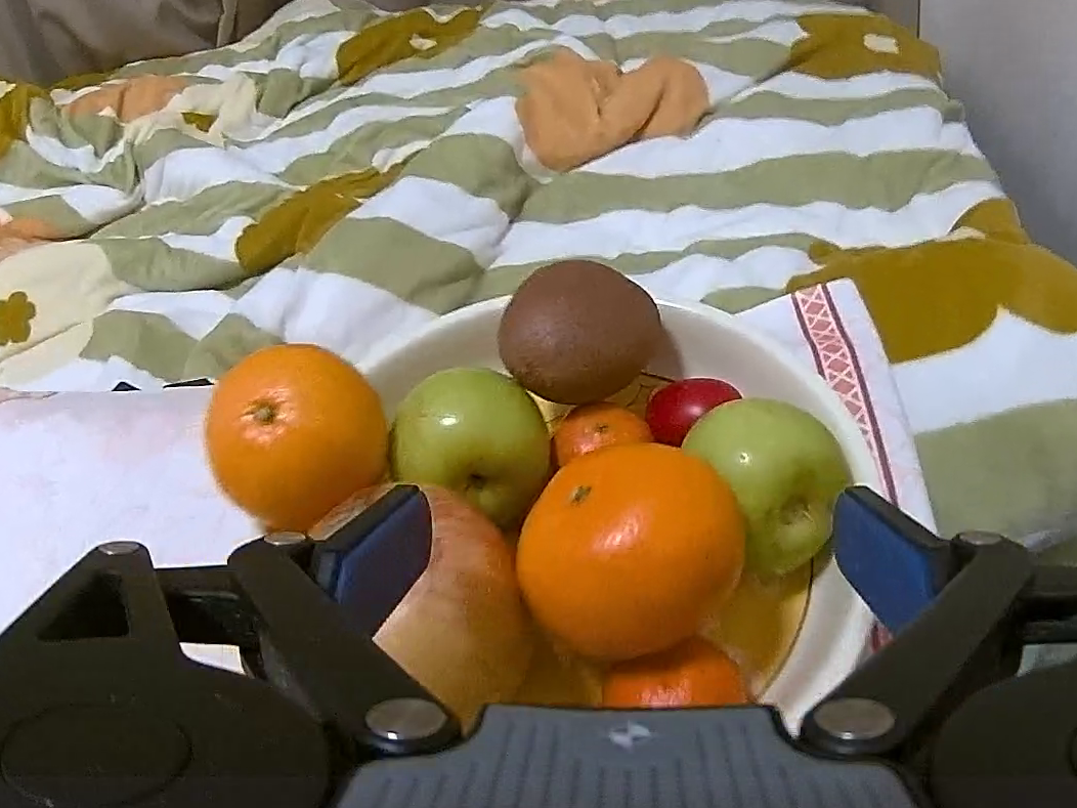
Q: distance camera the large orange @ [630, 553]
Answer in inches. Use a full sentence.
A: The camera sees the large orange @ [630, 553] at a depth of 6.8 in.
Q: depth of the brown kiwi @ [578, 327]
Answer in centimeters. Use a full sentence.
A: From the lens, the brown kiwi @ [578, 327] is about 25.1 cm away.
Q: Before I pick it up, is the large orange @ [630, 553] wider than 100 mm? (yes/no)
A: no
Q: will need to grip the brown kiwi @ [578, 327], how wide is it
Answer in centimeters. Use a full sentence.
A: For the brown kiwi @ [578, 327], the width is 5.0 cm.
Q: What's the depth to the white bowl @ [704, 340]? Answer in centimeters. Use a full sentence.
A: The white bowl @ [704, 340] sits 28.2 cm from the camera.
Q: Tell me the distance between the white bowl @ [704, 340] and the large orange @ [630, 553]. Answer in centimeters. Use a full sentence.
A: The vector from the white bowl @ [704, 340] to the large orange @ [630, 553] has a length of 12.1 cm.
